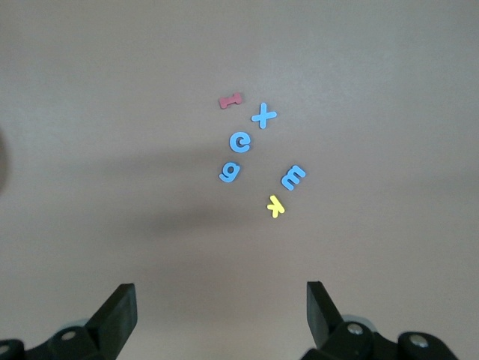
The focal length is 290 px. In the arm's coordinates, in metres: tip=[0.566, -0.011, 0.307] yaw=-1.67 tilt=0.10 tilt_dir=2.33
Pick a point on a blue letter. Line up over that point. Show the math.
Blue letter: at (228, 175)
Spot straight below the gripper: (245, 180)
Offset right in the image ≈ -0.026 m
Offset up in the image ≈ 0.008 m
Image right, in the arm's axes = (cos(yaw), sin(yaw)) = (cos(-1.67), sin(-1.67)) = (-0.099, -0.995)
Image up, in the arm's axes = (-sin(yaw), cos(yaw)) = (0.995, -0.099)
Move = offset right · image right + offset up · image up = -0.026 · (-0.099, -0.995) + 0.008 · (0.995, -0.099) = (0.011, 0.025) m
Target = tip + move = (0.566, -0.011) + (0.011, 0.025) = (0.577, 0.014) m
Length of the move = √(0.011² + 0.025²) = 0.027 m
Lined up to begin with (within 0.02 m)? 0.027 ≥ 0.02, so no
